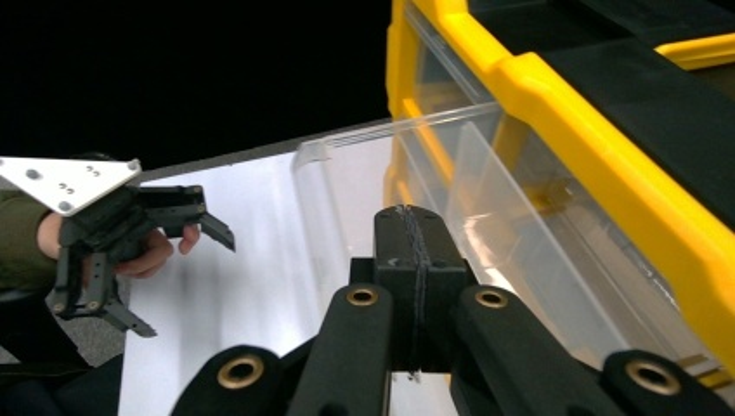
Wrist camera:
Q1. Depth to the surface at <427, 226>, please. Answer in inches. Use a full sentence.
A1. Relative to the camera, the surface at <427, 226> sits at a depth of 3.8 in.

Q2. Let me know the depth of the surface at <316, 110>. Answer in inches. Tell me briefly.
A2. The camera depth at the surface at <316, 110> is 46.8 in.

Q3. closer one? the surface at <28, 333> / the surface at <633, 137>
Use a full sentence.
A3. Measured from the camera, the closer of the surface at <28, 333> and the surface at <633, 137> is the surface at <633, 137>.

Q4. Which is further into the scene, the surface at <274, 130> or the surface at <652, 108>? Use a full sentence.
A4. Out of the surface at <274, 130> and the surface at <652, 108>, the one further from the camera is the surface at <274, 130>.

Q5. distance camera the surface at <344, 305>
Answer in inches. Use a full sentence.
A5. The distance from the camera to the surface at <344, 305> is 2.7 in.

